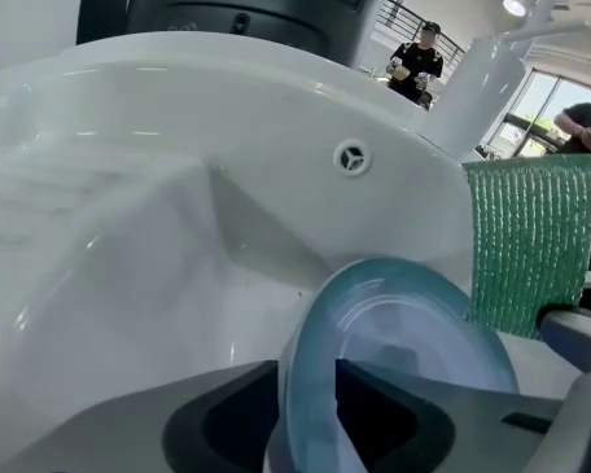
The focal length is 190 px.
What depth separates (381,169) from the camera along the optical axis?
145 millimetres

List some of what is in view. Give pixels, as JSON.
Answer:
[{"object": "scrubber", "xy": [529, 242]}]

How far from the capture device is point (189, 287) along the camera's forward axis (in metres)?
0.109

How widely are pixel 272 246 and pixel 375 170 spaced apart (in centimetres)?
10.8

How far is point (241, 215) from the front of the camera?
0.159 m

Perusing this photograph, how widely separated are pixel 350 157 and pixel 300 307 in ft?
0.435

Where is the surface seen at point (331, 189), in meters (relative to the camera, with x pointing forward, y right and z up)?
(0.155, 0.028, 0.038)

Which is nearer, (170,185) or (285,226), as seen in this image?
(170,185)

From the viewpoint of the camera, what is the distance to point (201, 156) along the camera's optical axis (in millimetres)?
133

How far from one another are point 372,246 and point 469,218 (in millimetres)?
115

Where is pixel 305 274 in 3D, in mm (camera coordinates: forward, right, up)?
(187, 9, -36)

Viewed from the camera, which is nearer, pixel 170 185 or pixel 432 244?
pixel 170 185

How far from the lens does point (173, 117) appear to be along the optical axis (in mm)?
117

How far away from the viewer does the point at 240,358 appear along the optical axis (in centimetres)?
12.3

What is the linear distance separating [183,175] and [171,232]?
0.121ft

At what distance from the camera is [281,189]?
153 millimetres

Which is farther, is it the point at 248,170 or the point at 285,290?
the point at 285,290

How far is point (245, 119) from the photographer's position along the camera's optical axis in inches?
4.93
